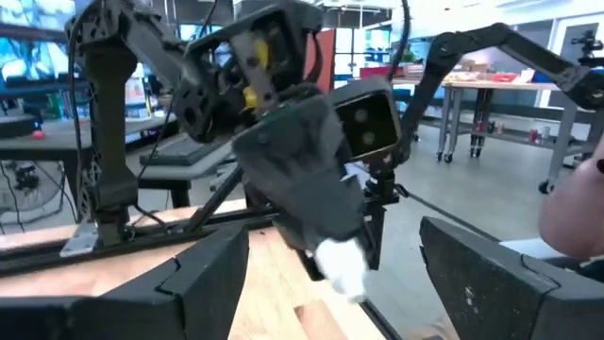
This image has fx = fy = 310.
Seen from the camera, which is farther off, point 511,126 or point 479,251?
point 511,126

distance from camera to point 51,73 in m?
1.08 m

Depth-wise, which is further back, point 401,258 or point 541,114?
point 541,114

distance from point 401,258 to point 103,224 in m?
1.84 m

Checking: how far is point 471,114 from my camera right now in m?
4.12 m

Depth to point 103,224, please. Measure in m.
0.56 m

